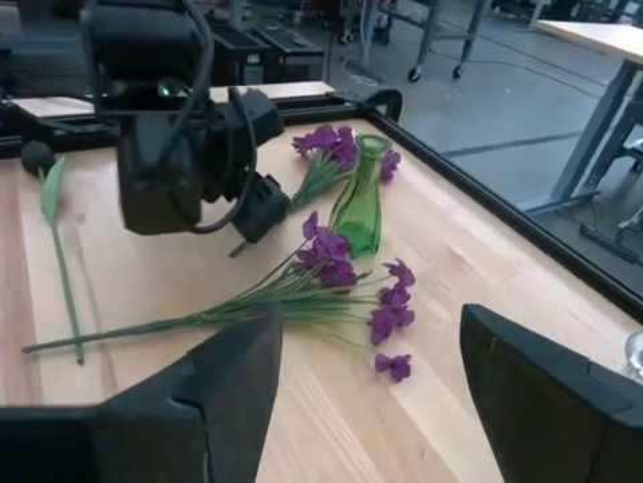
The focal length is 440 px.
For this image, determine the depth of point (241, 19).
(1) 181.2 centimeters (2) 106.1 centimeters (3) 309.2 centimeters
3
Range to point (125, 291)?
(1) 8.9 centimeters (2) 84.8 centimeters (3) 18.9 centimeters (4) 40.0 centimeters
4
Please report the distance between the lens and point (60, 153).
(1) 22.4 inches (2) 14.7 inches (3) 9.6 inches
1
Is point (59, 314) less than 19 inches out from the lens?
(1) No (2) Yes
2
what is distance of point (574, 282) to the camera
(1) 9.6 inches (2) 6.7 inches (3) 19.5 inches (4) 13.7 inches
3
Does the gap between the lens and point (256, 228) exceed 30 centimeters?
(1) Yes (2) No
1
